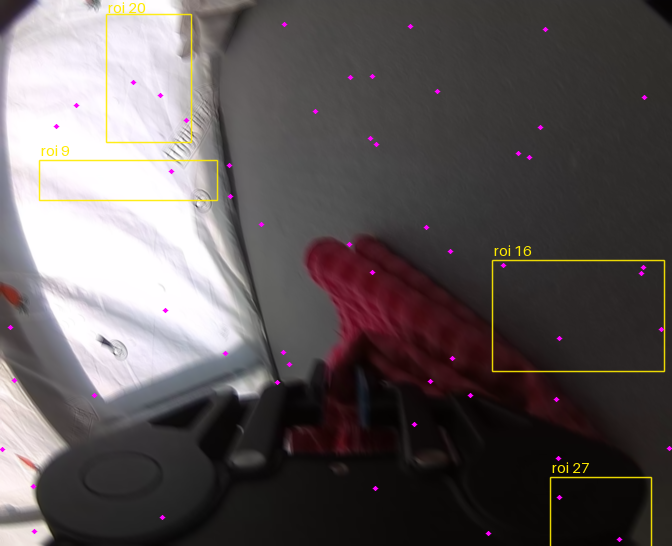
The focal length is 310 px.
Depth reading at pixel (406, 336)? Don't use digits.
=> Twelve centimetres.
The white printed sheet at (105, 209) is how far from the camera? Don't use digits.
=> Thirty-six centimetres.
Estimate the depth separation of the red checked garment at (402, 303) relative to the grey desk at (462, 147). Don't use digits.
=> Two centimetres.
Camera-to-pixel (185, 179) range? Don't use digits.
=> Forty-three centimetres.
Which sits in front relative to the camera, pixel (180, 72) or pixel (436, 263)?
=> Pixel (436, 263).
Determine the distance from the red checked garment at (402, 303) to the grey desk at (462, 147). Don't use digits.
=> Six centimetres.
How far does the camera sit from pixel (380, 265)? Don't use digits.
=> Fourteen centimetres.
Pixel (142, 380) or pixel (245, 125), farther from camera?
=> Pixel (142, 380).
